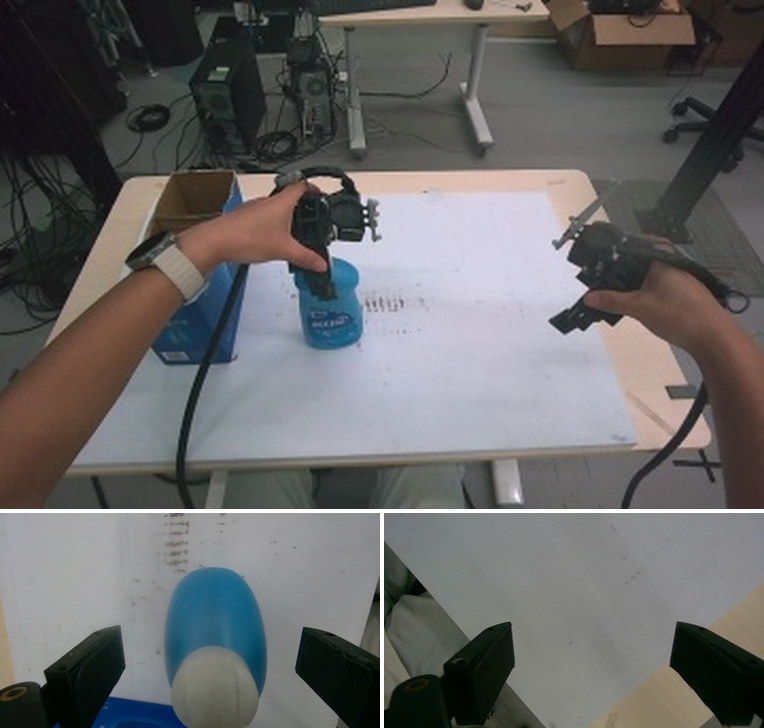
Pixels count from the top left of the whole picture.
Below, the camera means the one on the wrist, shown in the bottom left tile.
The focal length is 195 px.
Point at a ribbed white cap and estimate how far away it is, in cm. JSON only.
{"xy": [215, 647], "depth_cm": 7.7}
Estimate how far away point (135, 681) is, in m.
0.293
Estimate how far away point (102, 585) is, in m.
0.265
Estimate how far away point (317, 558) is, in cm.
22.4
